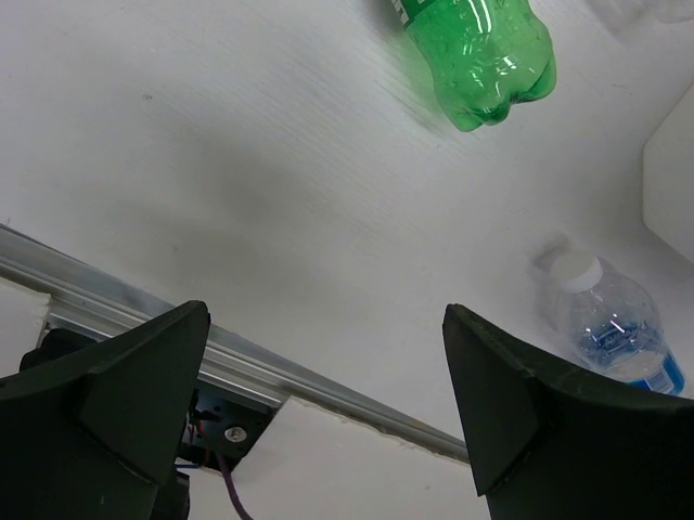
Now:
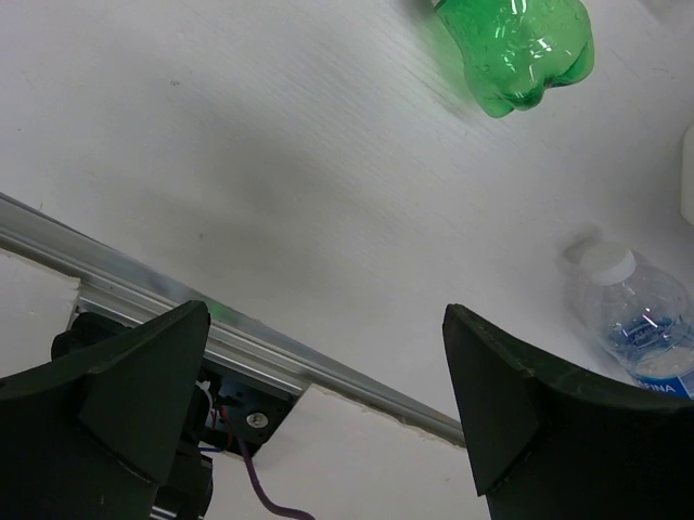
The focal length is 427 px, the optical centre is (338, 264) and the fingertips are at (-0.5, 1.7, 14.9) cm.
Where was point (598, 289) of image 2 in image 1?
[567, 296]
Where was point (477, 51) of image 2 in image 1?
[446, 67]
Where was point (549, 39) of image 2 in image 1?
[513, 57]
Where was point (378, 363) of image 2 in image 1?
[357, 373]
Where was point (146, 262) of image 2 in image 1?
[120, 276]
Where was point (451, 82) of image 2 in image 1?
[422, 97]
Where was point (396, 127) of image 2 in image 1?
[369, 140]
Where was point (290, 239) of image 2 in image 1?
[269, 251]
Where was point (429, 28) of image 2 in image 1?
[399, 45]
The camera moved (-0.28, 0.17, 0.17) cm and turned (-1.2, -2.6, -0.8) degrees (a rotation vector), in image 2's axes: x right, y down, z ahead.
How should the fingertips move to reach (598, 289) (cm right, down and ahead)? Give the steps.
Match in image 1: (567, 296)
Lens distortion: small
With the camera's turn undone = (567, 296) rotated by (1.2, 2.6, 0.8) degrees = (592, 291)
Shift in x = 592 - 598 = -6 px, too small to triangulate
Depth by eye ≈ 31.3 cm
Right of the camera ≈ 19.2 cm
Down from the camera ≈ 1.9 cm
From the fingertips = (right, down, depth) - fingertips = (19.2, 1.9, 31.3) - (-0.5, 1.7, 14.9) = (19.7, 0.2, 16.4) cm
Between the fingers? no
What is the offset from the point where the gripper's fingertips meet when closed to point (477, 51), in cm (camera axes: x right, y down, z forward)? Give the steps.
Match in image 1: (446, 67)
Lens distortion: small
With the camera's turn undone = (446, 67) rotated by (1.2, 2.6, 0.8) degrees = (471, 55)
Shift in x = 471 - 477 = -6 px, too small to triangulate
Depth by eye ≈ 21.2 cm
Right of the camera ≈ 7.0 cm
Down from the camera ≈ -10.7 cm
From the fingertips = (right, down, depth) - fingertips = (7.0, -10.7, 21.2) - (-0.5, 1.7, 14.9) = (7.5, -12.4, 6.3) cm
Between the fingers? no
